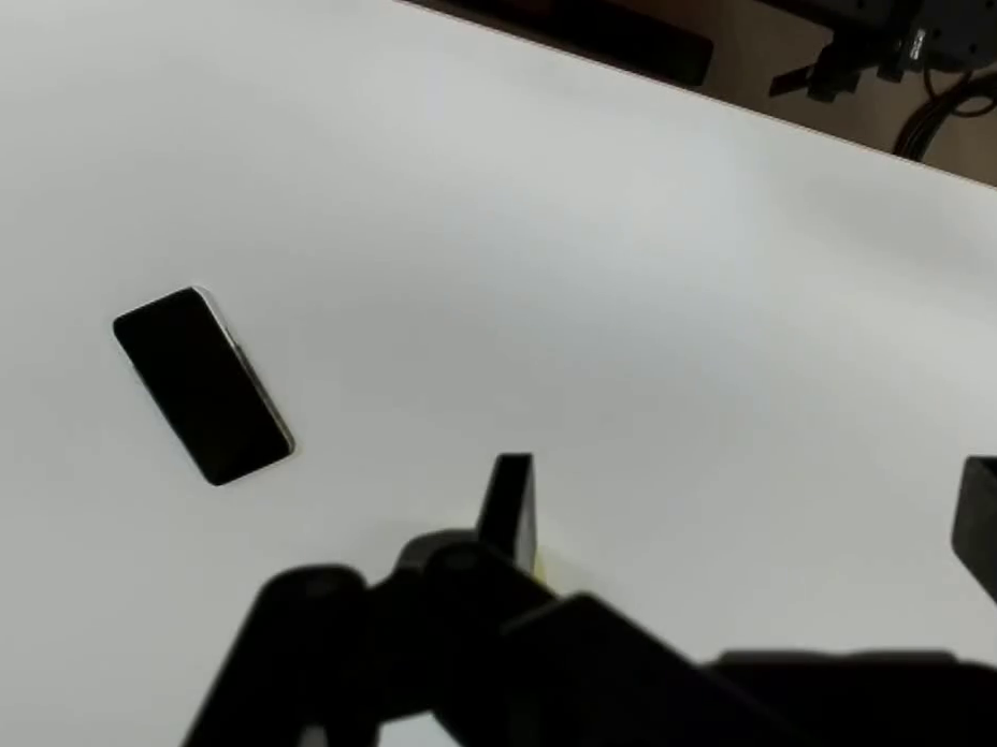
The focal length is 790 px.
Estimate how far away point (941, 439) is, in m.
0.705
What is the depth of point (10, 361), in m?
0.580
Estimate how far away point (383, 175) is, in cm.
58.1
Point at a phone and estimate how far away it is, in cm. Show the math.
Position in the image: (185, 355)
Opposite edges: (152, 301), (253, 470)
Apparent size = √((253 − 152)² + (470 − 301)²) = 197 px
True size ≈ 14.6 cm
Depth = focal length × true size / apparent size = 790 × 14.6 / 197 = 58.5 cm
